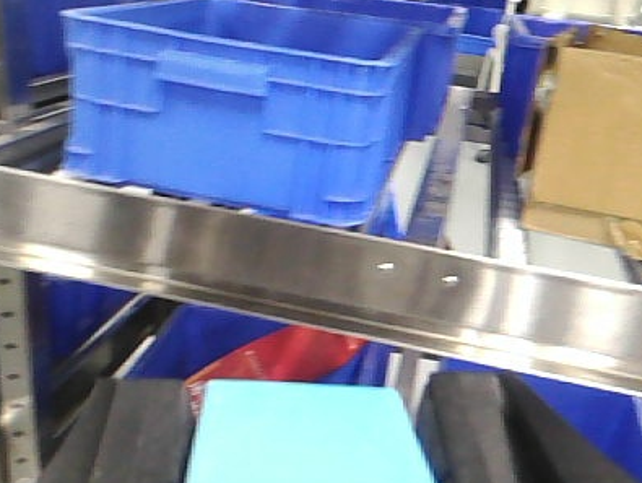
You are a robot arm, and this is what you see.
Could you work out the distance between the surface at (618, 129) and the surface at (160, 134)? About 0.455 m.
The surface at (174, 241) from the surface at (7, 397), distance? About 0.473 m.
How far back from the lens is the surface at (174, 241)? About 0.759 m.
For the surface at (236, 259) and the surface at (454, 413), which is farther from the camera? The surface at (236, 259).
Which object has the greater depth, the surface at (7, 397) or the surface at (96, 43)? The surface at (7, 397).
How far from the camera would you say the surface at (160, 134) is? About 0.799 m.
